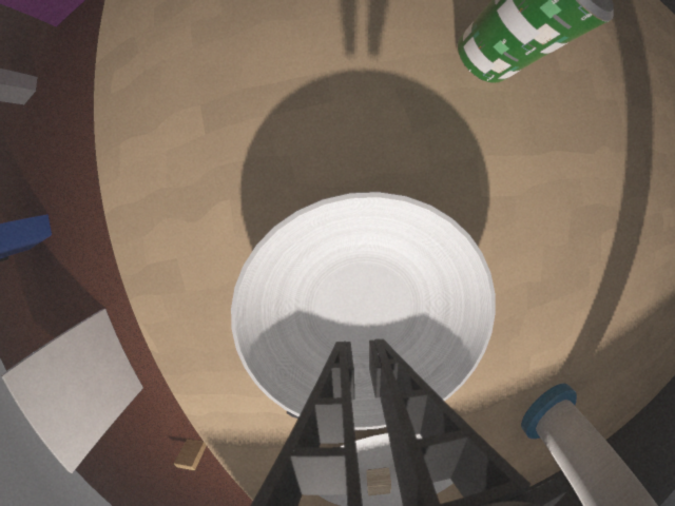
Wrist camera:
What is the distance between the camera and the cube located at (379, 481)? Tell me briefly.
Depth: 24.5 centimeters.

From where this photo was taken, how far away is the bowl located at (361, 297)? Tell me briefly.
It's 21.3 centimeters away.

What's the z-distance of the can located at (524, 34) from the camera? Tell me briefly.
Depth: 9.7 centimeters.

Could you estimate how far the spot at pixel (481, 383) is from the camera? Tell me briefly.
It's roughly 24.0 centimeters from the lens.

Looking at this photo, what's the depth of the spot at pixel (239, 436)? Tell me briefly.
Looks like 26.0 centimeters.

